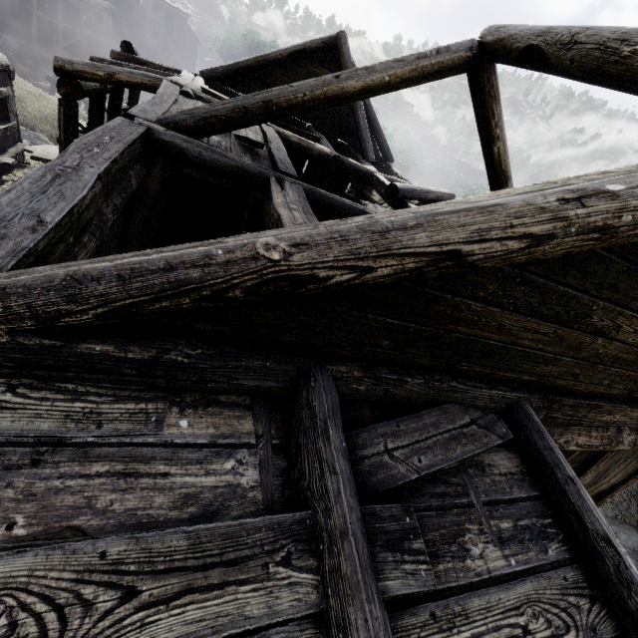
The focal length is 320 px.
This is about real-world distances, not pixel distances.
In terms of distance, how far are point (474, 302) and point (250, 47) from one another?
6417 centimetres

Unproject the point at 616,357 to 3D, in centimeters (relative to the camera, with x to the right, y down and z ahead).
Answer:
(292, 38, 312)

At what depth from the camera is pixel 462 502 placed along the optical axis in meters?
2.29

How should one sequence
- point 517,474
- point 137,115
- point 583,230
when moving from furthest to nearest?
point 137,115 → point 517,474 → point 583,230

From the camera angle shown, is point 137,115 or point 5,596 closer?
point 5,596

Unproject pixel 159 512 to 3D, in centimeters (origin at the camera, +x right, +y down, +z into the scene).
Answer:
(-76, 92, 152)

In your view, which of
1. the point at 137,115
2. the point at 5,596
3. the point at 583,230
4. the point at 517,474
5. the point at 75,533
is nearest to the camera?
the point at 5,596

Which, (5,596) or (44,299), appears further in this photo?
(44,299)

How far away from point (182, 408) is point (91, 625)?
0.93 metres

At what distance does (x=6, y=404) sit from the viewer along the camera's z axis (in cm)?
152

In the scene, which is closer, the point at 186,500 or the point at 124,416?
the point at 186,500

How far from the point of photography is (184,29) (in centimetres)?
4559

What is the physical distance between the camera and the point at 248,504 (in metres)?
1.70

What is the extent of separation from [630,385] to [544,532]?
8.05ft

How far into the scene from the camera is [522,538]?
7.57 ft

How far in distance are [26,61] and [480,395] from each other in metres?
47.9

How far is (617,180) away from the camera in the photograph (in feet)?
5.42

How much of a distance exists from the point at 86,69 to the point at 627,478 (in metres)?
14.5

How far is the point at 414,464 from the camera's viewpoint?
2.17 m

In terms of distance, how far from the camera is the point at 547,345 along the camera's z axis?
273 cm

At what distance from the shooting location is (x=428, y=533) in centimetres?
202

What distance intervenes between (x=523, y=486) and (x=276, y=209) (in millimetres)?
3986

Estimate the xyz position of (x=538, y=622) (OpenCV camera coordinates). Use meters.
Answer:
(1.34, 1.86, 1.95)
